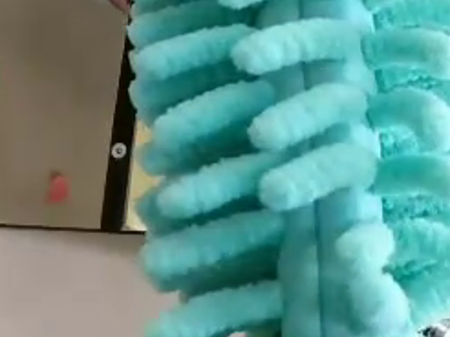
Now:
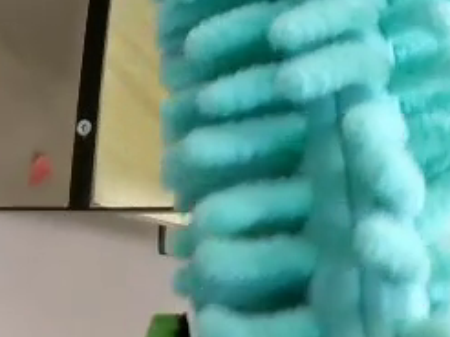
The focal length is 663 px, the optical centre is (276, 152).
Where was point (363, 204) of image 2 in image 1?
moved
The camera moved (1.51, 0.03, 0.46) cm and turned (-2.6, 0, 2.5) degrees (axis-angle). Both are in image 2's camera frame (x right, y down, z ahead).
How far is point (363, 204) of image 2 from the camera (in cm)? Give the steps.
In image 1: it moved, so can't triangulate
Depth by eye ≈ 9.8 cm
